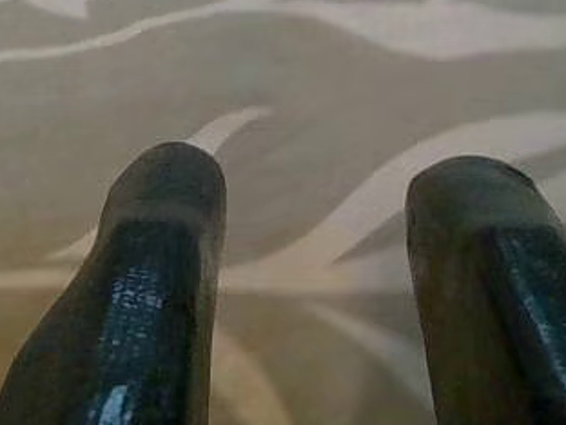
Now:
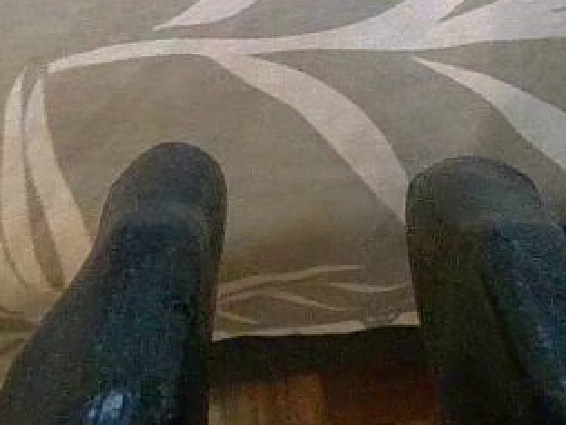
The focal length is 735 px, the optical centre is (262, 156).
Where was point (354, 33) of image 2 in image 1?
[247, 272]
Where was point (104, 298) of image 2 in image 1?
on the gripper
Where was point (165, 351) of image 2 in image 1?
on the gripper
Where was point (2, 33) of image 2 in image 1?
out of view
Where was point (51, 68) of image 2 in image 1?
out of view
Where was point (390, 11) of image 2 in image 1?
[281, 253]
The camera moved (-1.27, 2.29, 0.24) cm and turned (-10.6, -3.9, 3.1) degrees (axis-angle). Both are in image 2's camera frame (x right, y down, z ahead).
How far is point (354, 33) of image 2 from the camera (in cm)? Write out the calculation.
In image 1: (247, 272)
Lens distortion: small
Without the rotation = (247, 272) rotated by (10.6, 3.9, -3.1) degrees = (300, 134)
Disparity in y = 134 - 33 = 101 px
Pixels from centre = 134 - 156 = -22 px
Depth = (focal length * move down - pixels from centre * move ahead) / disparity = (735 * 2.29 - (-22) * 0.24) / 101 = (1683.15 - (-5.28)) / 101 = 1688.43 / 101 = 16.7 cm
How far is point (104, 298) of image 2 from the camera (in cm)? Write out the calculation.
In image 1: it moves with the camera, so can't triangulate
Depth by eye ~ 6.4 cm
